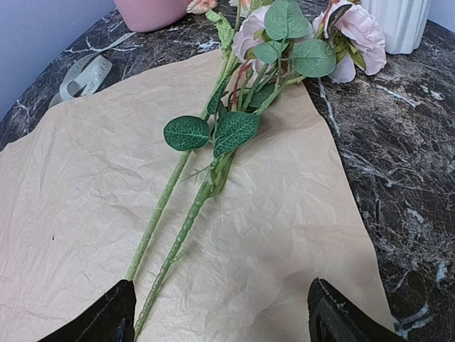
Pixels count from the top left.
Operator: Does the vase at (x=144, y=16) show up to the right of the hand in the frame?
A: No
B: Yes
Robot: A
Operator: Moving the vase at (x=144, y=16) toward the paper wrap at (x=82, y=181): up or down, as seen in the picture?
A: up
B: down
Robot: B
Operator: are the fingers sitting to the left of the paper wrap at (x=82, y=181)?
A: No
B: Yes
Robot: A
